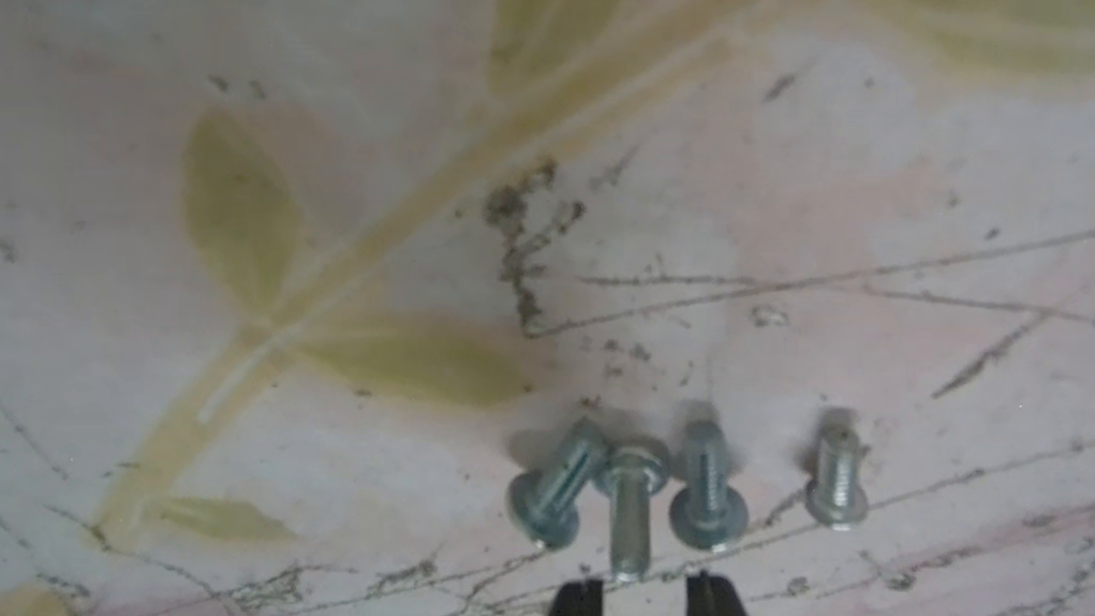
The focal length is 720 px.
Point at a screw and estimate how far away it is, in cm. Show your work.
Pixel: (711, 513)
Opposite edges: (685, 442), (719, 548)
Size in pixels = √((719 - 685)² + (548 - 442)²) = 111 px
True size ≈ 1.6 cm
Distance = focal length × true size / size in pixels = 720 × 1.6 / 111 = 10.4 cm
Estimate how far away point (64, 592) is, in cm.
12.6
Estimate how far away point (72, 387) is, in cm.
9.7
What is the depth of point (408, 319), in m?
0.09
